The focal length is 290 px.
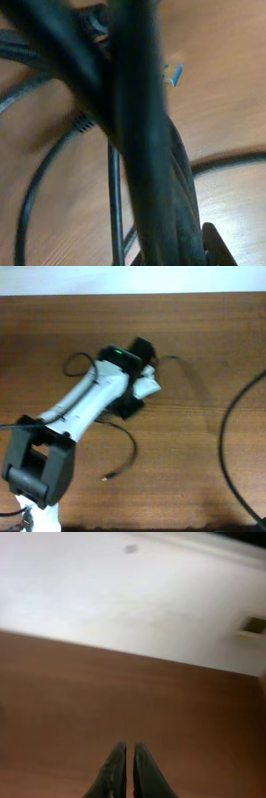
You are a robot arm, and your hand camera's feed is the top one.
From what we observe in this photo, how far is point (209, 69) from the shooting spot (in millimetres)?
144

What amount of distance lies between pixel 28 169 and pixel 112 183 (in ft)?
0.17

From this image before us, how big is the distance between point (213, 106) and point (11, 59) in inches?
4.29

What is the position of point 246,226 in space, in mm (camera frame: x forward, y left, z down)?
(185, -78, 65)

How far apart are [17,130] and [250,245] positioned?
171 millimetres

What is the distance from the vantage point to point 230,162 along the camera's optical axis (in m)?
0.17

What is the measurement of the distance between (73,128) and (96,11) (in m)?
0.07

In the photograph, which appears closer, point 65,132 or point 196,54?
point 196,54

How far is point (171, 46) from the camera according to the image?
5.62 inches

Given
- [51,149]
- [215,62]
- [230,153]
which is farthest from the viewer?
[51,149]

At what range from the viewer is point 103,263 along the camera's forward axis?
0.733ft

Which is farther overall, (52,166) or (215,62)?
(52,166)

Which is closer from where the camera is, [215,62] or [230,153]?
[215,62]

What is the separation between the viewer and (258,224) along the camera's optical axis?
0.18m

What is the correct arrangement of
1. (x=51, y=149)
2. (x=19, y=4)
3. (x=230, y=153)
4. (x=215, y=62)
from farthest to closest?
(x=51, y=149) > (x=230, y=153) > (x=215, y=62) > (x=19, y=4)

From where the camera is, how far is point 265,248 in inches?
7.53

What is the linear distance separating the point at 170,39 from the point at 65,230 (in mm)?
151

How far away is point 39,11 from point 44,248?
0.679ft

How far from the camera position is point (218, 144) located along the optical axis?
162 millimetres

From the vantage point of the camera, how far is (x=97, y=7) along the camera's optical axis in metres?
0.14

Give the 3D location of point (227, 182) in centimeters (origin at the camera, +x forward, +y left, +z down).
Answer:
(17.2, -5.9, 3.1)

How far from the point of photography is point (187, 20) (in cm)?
13.6

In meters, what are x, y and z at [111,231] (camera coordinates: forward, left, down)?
(0.194, 0.014, 0.065)
